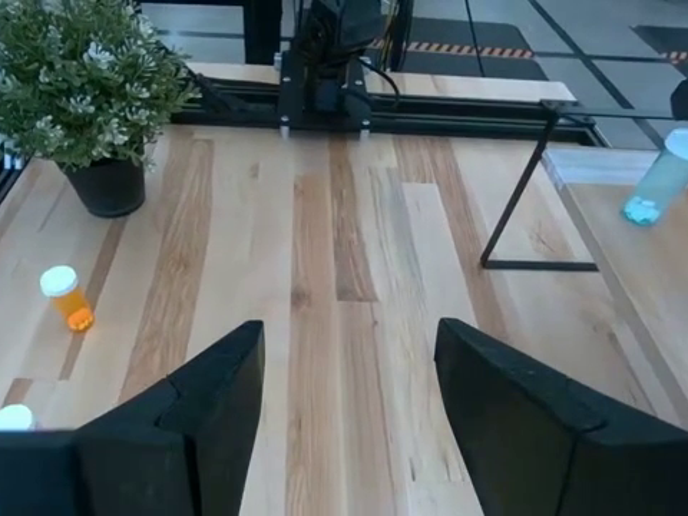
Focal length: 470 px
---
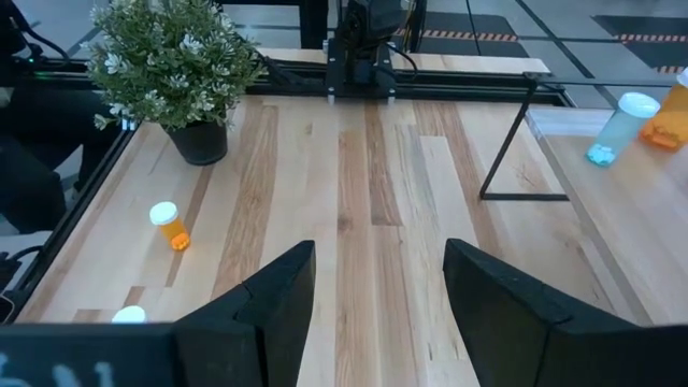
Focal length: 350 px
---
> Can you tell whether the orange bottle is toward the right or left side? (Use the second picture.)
left
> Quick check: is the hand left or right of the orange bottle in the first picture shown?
right
